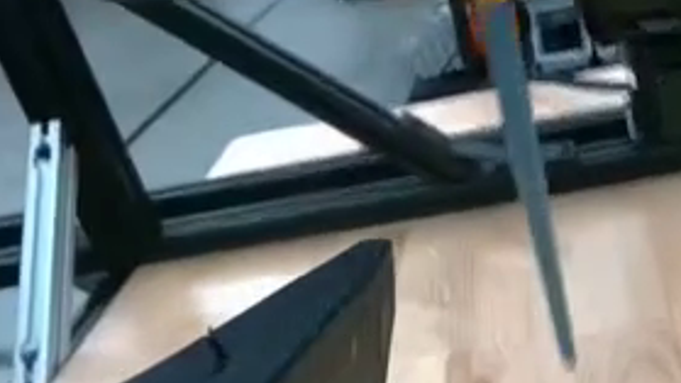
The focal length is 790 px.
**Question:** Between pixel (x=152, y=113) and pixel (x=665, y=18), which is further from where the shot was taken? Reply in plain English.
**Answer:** Of pixel (x=665, y=18) and pixel (x=152, y=113), the one with the larger depth is pixel (x=152, y=113).

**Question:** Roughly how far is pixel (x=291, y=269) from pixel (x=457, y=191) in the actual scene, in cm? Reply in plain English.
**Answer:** The Euclidean distance from pixel (x=291, y=269) to pixel (x=457, y=191) measures 10.8 centimetres.

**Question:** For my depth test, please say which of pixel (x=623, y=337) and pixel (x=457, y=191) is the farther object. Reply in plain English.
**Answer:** Of pixel (x=623, y=337) and pixel (x=457, y=191), the more distant from the viewpoint is pixel (x=457, y=191).

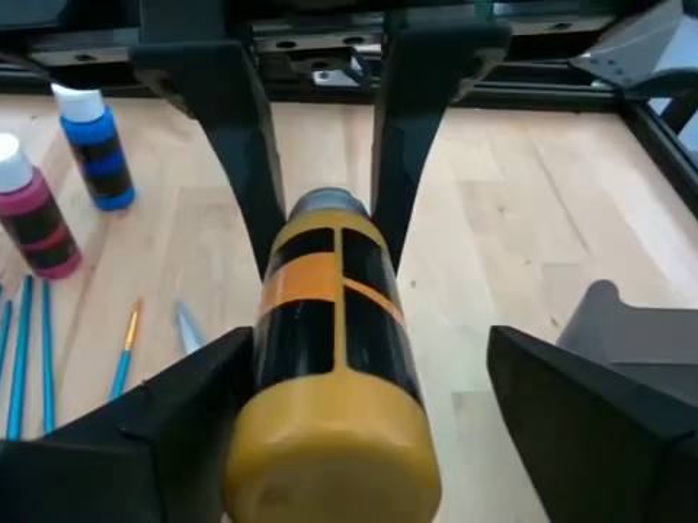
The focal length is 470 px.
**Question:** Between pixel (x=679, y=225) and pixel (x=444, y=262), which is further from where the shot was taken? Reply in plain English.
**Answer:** Of pixel (x=444, y=262) and pixel (x=679, y=225), the one with the larger depth is pixel (x=679, y=225).

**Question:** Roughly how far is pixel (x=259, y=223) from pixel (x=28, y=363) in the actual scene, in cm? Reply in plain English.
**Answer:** The Euclidean distance from pixel (x=259, y=223) to pixel (x=28, y=363) measures 22.7 centimetres.

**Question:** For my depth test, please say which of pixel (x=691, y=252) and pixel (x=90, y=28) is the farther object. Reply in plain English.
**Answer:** Of pixel (x=691, y=252) and pixel (x=90, y=28), the more distant from the viewpoint is pixel (x=691, y=252).

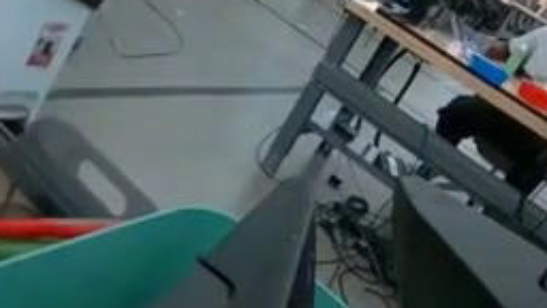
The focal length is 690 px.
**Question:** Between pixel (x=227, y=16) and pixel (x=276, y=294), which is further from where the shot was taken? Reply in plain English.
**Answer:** Of pixel (x=276, y=294) and pixel (x=227, y=16), the one with the larger depth is pixel (x=227, y=16).

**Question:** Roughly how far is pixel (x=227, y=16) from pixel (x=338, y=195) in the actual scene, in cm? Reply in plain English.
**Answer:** The Euclidean distance from pixel (x=227, y=16) to pixel (x=338, y=195) measures 207.3 centimetres.

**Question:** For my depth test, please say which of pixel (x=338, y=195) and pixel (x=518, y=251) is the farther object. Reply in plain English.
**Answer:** Of pixel (x=338, y=195) and pixel (x=518, y=251), the more distant from the viewpoint is pixel (x=338, y=195).

